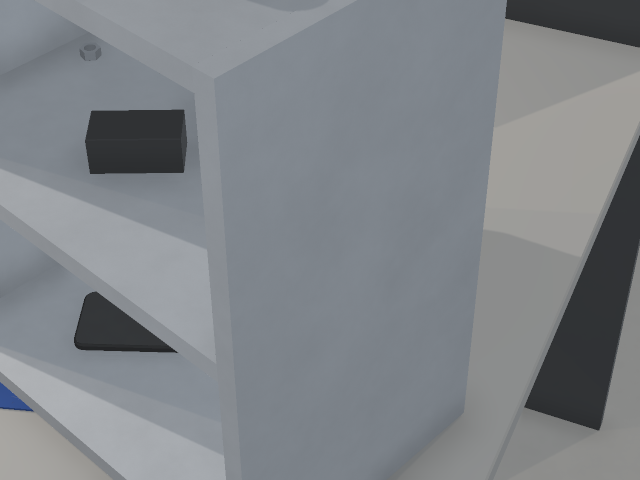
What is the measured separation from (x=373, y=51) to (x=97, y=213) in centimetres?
28.5

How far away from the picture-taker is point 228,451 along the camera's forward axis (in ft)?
2.90

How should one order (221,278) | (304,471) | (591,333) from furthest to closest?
(591,333) → (304,471) → (221,278)

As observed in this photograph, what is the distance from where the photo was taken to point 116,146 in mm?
969

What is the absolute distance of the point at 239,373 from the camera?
2.705 ft

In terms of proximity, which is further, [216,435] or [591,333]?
[591,333]

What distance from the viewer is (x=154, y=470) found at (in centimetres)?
105.8

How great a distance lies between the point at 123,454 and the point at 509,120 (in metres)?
0.64

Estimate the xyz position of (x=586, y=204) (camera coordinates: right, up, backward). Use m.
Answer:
(0.282, 0.038, -1.350)

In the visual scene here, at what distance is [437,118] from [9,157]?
354 mm

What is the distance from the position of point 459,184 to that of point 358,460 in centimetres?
24.3

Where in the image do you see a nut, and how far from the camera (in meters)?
[90,51], 1.103 meters

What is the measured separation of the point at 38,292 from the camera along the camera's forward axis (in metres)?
1.22

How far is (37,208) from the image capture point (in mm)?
955

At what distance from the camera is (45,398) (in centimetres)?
111.9

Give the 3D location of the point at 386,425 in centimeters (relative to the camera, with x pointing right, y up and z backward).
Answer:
(5.3, -14.9, -102.3)

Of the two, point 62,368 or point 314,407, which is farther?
point 62,368

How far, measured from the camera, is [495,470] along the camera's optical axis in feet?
3.62
